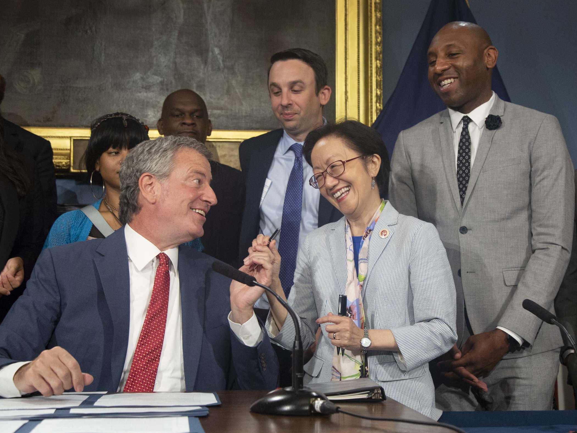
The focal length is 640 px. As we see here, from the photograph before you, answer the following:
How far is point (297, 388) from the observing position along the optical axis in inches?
62.6

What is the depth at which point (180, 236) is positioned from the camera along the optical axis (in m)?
2.37

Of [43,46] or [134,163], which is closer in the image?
[134,163]

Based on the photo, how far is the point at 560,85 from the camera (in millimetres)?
4396

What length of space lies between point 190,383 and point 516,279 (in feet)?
4.81

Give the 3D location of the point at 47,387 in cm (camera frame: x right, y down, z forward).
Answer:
(-62, 44, 164)

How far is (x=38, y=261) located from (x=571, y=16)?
3.87m

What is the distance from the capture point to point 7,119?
12.7 ft

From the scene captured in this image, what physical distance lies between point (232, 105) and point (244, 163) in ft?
2.27

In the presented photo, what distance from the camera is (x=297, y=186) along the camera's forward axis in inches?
126

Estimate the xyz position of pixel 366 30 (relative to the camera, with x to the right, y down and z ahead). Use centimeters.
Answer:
(51, -122, 422)

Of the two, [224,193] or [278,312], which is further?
[224,193]

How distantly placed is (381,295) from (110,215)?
144 cm

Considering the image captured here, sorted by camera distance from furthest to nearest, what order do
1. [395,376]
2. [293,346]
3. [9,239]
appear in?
[9,239] → [395,376] → [293,346]

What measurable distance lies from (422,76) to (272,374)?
265cm

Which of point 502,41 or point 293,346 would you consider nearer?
point 293,346

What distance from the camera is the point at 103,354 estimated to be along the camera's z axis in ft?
6.90

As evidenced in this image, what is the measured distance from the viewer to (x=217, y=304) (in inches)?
91.4

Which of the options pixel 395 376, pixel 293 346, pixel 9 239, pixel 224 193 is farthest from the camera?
pixel 224 193

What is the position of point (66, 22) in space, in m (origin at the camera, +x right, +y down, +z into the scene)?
(-1.38, -1.21, 3.97)

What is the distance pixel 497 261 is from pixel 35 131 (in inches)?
109

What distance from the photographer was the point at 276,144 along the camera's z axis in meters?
3.43

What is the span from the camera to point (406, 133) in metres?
3.14
